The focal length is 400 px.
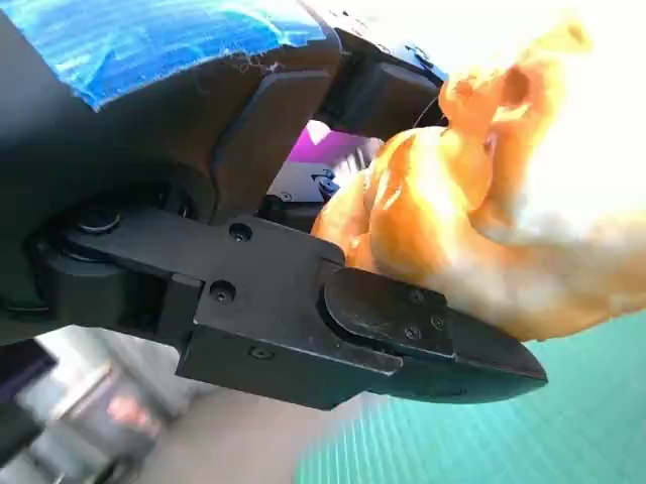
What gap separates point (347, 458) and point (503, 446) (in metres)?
0.140

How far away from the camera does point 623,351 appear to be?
249mm

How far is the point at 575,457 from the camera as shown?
21.1 cm

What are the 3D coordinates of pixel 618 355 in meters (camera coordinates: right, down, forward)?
(0.188, 0.070, 0.249)

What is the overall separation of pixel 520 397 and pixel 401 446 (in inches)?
3.86

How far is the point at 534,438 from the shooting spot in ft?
0.777

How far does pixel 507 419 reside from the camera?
262mm

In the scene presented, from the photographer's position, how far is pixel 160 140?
58 millimetres

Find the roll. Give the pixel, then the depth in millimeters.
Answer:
[454, 231], 85 millimeters

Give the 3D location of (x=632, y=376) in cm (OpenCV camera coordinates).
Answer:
(18.3, 7.8, 23.0)

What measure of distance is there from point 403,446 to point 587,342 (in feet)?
0.507

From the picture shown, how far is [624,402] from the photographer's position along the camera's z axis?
0.723 ft

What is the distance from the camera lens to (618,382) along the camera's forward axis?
0.233 metres

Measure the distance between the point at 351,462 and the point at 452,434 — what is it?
95 millimetres

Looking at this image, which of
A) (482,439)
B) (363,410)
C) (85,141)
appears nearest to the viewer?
(85,141)

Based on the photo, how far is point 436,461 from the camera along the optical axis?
27.0 cm

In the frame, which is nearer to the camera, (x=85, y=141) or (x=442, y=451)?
(x=85, y=141)
